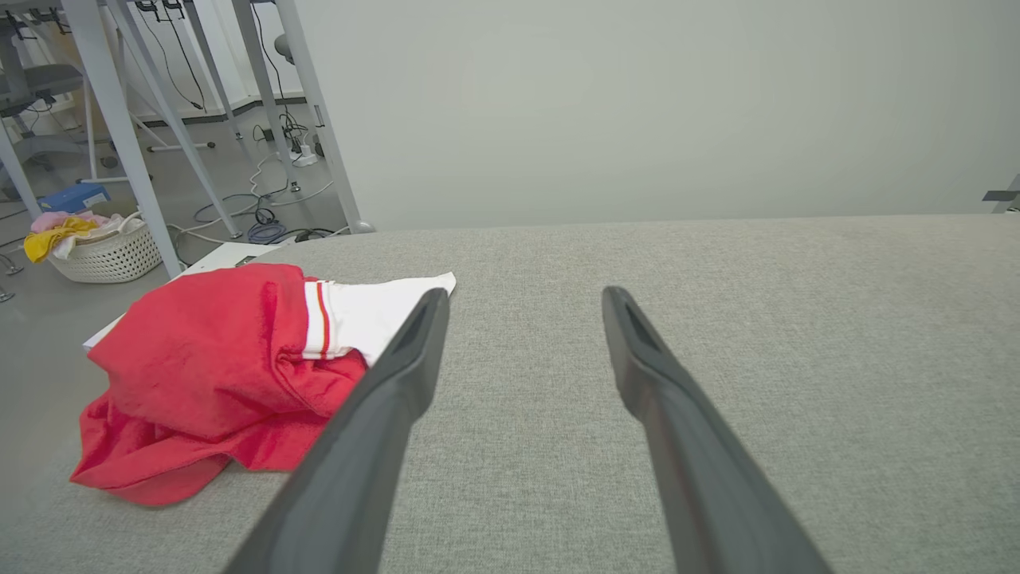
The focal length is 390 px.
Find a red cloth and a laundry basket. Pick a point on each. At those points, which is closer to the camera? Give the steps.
Red cloth: at (217, 397), depth ≈ 20.9 cm
Laundry basket: at (115, 257), depth ≈ 100.6 cm
Comparison: 20.9 < 100.6
Answer: red cloth
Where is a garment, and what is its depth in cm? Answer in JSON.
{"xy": [76, 228], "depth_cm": 101.6}
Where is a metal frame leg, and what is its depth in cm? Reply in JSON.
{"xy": [189, 146], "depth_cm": 108.3}
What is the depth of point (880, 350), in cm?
26.5
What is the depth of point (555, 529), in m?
0.196
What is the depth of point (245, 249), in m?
0.841
